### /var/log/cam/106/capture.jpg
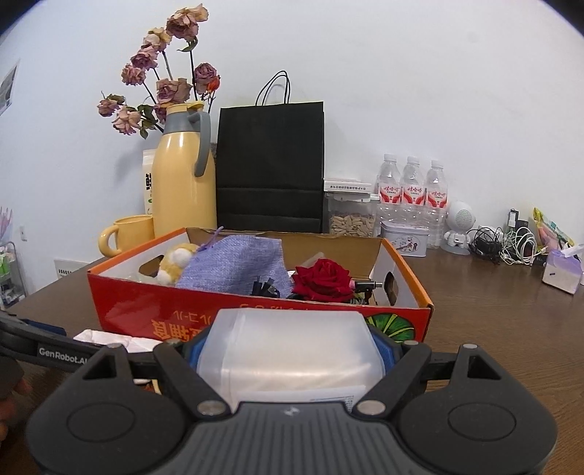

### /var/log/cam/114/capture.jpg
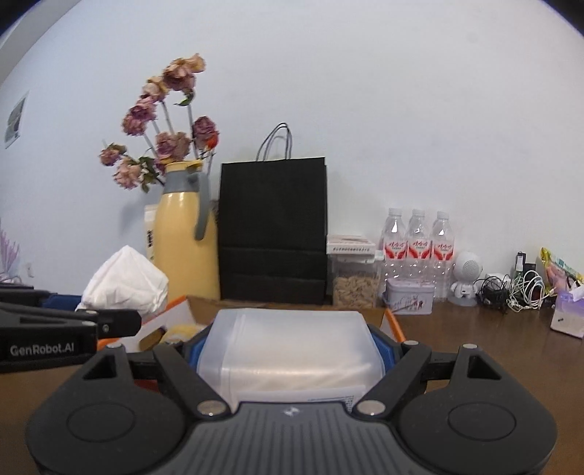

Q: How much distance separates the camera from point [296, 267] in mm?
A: 590mm
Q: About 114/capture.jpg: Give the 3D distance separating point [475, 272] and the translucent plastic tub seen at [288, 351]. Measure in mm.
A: 640mm
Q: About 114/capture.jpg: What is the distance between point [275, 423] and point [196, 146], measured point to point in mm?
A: 592mm
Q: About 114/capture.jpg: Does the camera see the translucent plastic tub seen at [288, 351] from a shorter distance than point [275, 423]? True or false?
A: False
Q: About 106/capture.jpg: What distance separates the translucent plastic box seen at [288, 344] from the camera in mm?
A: 104mm
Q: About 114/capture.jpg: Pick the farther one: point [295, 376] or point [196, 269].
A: Point [196, 269]
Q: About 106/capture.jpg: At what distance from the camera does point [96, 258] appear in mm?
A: 877mm
